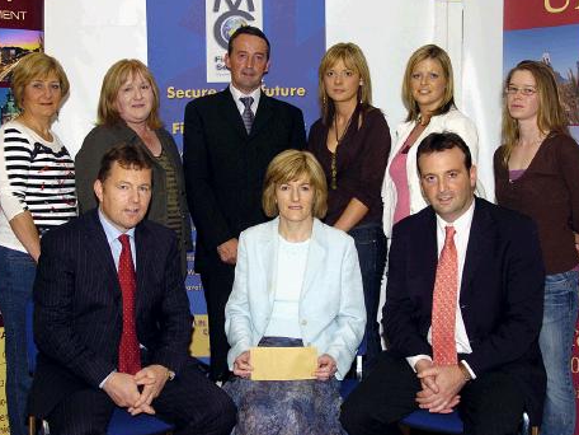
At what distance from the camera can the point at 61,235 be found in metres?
3.20

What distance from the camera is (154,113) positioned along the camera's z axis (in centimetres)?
408

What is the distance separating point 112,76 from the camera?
3935 millimetres

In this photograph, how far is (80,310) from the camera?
10.6ft

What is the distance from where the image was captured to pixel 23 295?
380 cm

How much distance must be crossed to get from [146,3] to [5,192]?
1.61 m

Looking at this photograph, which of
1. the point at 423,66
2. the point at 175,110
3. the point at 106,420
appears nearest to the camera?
the point at 106,420

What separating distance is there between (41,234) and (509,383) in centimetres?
214

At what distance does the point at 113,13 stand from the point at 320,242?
2104 mm

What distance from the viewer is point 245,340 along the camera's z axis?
3.44 m

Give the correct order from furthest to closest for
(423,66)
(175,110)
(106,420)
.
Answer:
(175,110) > (423,66) > (106,420)

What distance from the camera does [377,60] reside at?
4.87 metres

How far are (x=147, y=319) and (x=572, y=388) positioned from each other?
2030 millimetres

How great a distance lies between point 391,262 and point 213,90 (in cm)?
183

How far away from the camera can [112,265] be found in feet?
10.6

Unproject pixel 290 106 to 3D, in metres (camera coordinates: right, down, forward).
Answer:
(0.00, -0.57, 4.28)

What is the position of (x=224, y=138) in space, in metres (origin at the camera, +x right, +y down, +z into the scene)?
(-0.32, -0.39, 4.11)

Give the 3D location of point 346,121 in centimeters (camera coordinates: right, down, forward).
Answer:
(28, -47, 414)

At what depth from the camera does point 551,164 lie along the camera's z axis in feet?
12.3

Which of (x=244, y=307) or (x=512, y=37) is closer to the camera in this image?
(x=244, y=307)

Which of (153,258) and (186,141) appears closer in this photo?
(153,258)

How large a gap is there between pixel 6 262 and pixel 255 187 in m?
1.23

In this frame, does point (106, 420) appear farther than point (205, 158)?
No
